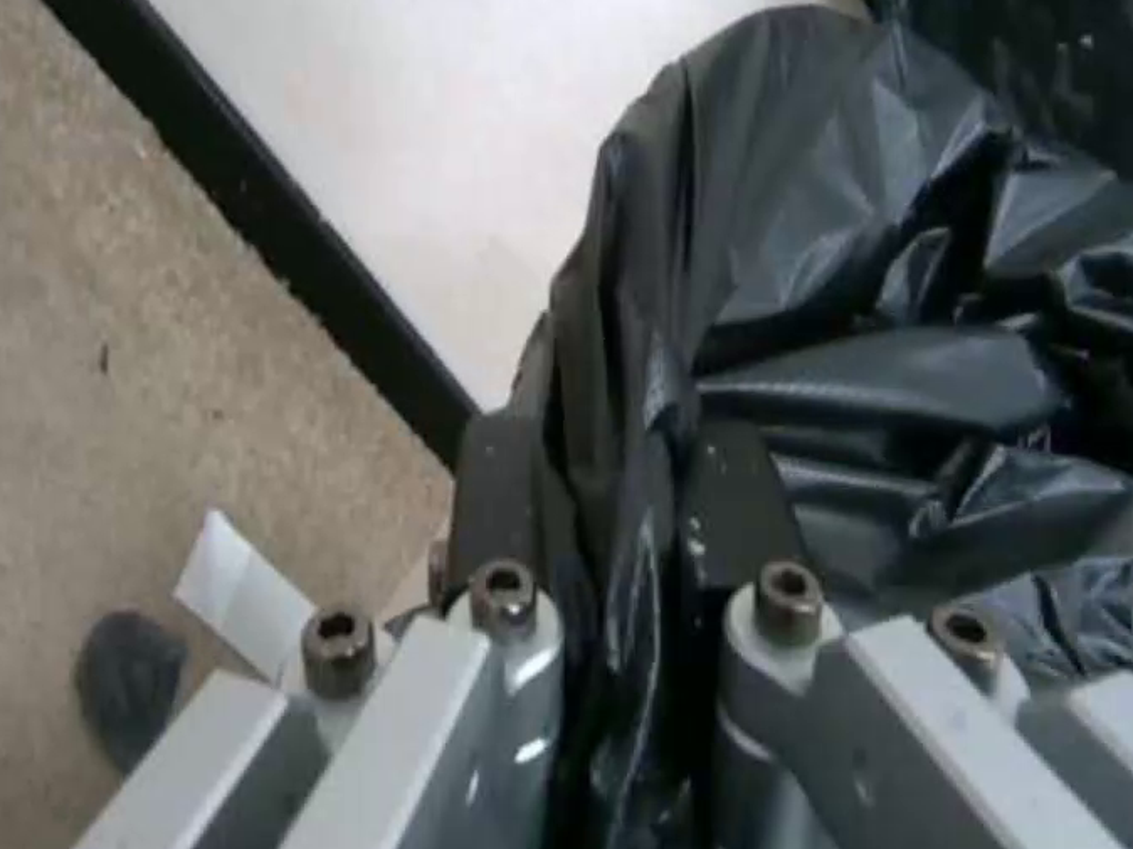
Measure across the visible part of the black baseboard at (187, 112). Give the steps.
Real size ≈ 4.7 cm
Opposite edges: (161, 135), (216, 88)
Size in pixels = sqrt((216 - 161)^2 + (135 - 88)^2) = 72 px
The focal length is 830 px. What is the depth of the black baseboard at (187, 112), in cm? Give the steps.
Depth = focal length * real size / size in pixels = 830 * 4.7 / 72 = 54.2 cm
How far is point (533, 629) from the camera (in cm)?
9.0
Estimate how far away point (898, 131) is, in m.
0.148
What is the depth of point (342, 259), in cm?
59.2
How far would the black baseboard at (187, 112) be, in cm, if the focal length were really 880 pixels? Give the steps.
Depth = focal length * real size / size in pixels = 880 * 4.7 / 72 = 57.4 cm
